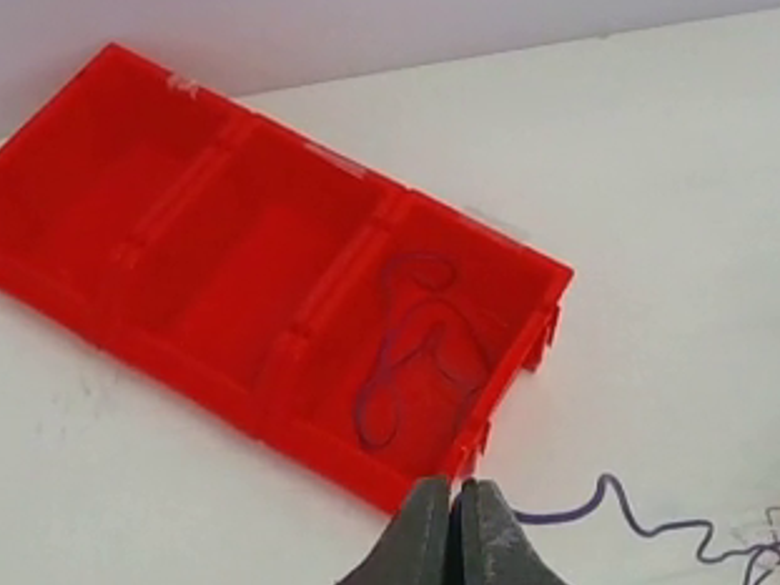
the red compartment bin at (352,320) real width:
17.8 cm.
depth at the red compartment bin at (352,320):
61.4 cm.
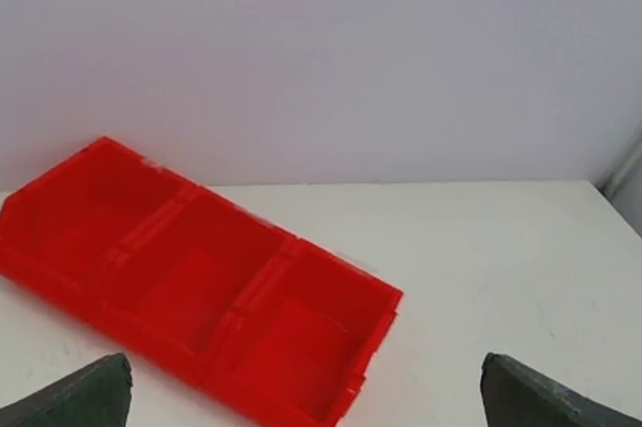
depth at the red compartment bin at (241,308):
52.3 cm.
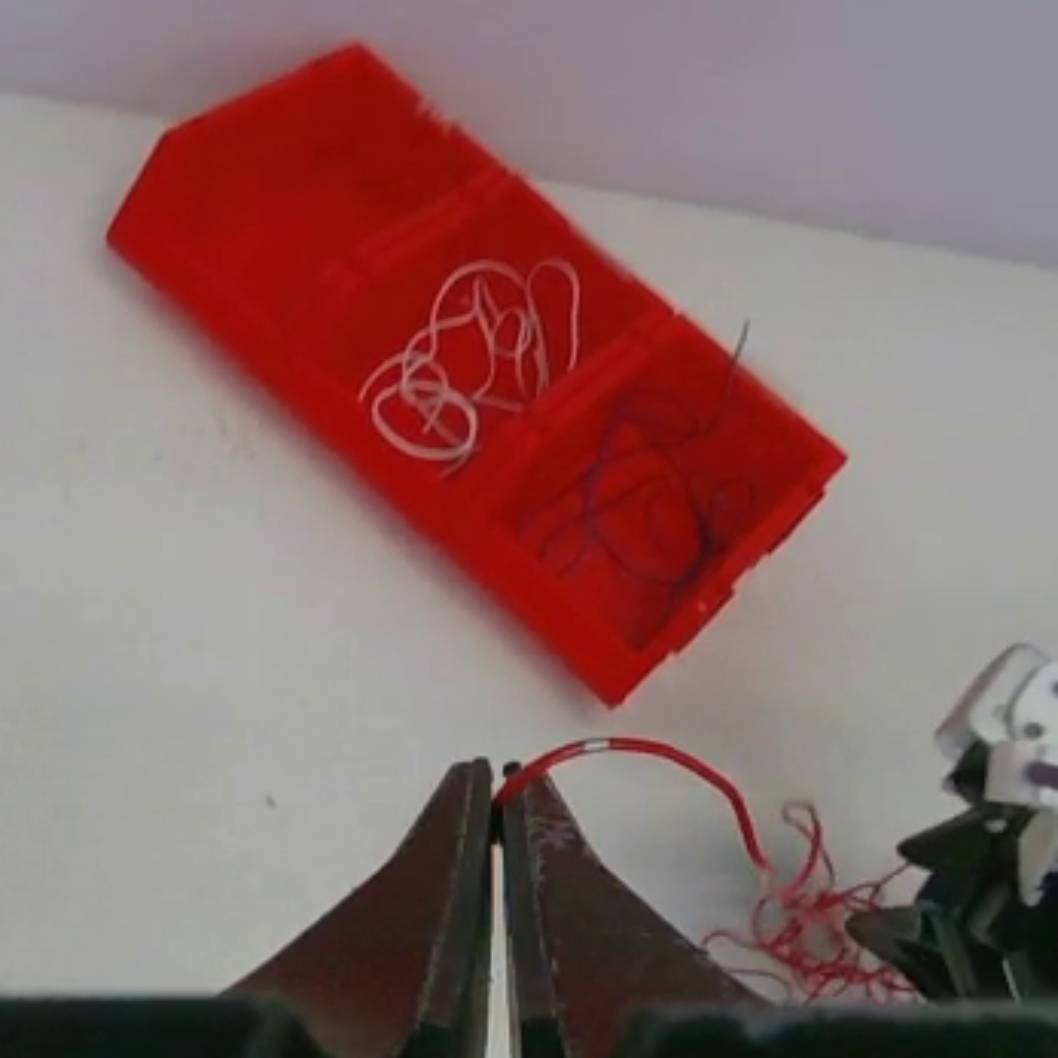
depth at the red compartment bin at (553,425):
57.6 cm.
